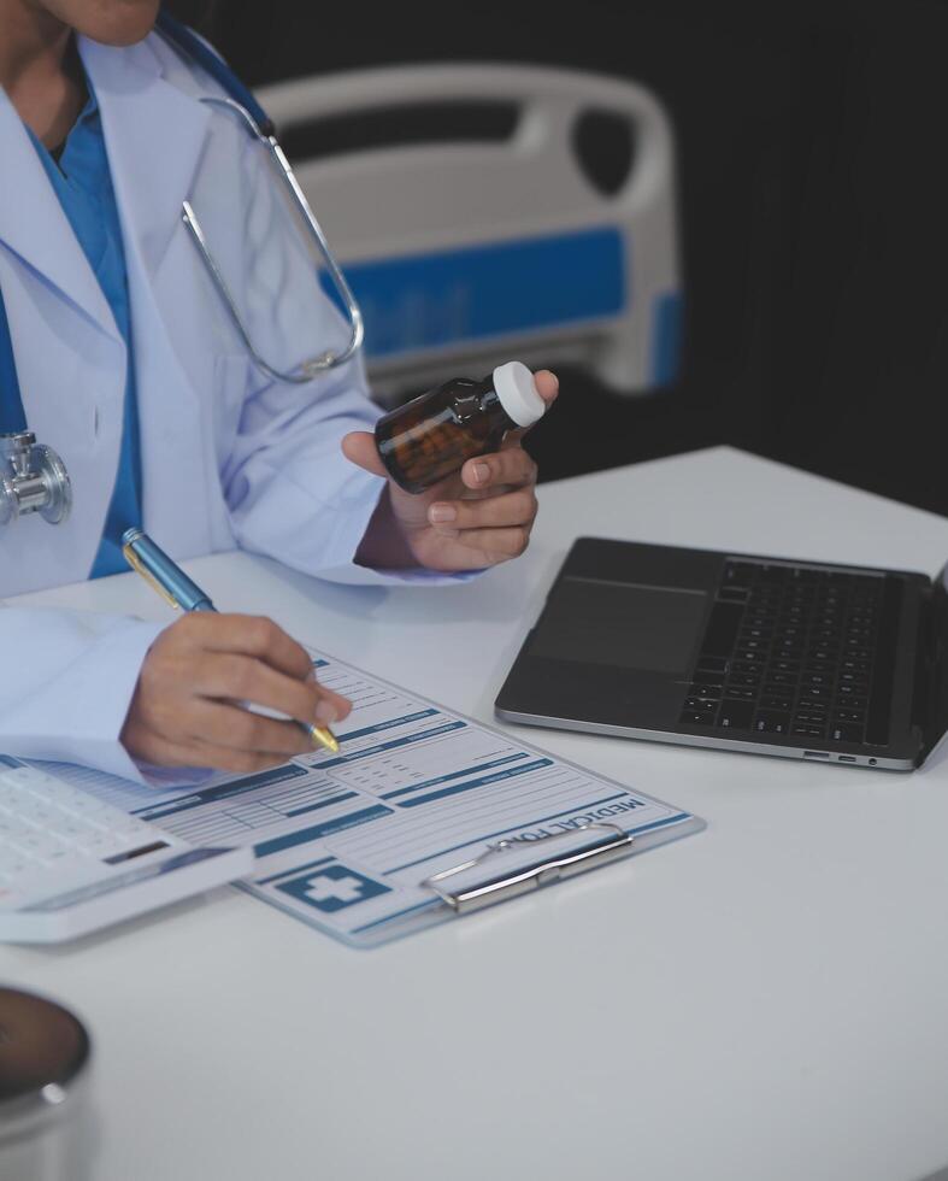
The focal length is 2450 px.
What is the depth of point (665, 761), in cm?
118.6
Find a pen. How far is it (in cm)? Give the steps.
Pixel: (187, 597)
Edges: (124, 532), (336, 751)
Span in the image = √((336 - 124)² + (751 - 532)²) = 305 px
Physical span ≈ 14.7 cm
Distance = focal length · physical span / span in the image = 2450 · 14.7 / 305 = 118.1 cm
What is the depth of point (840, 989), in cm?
101.6
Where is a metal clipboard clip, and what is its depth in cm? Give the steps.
Pixel: (530, 871)
Edges: (439, 895), (631, 838)
Span in the image = √((631 - 439)² + (895 - 838)²) = 200 px
Physical span ≈ 8.8 cm
Distance = focal length · physical span / span in the image = 2450 · 8.8 / 200 = 107.8 cm
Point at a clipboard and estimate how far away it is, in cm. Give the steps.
Pixel: (408, 815)
Edges: (57, 771), (702, 824)
Span in the image = √((702 - 57)² + (824 - 771)²) = 647 px
Physical span ≈ 29.5 cm
Distance = focal length · physical span / span in the image = 2450 · 29.5 / 647 = 111.7 cm
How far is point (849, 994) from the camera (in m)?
1.013
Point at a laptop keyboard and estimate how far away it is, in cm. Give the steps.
Pixel: (799, 654)
Edges: (695, 669), (893, 640)
Span in the image = √((893 - 695)² + (669 - 640)²) = 200 px
Physical span ≈ 10.4 cm
Distance = focal length · physical span / span in the image = 2450 · 10.4 / 200 = 127.4 cm
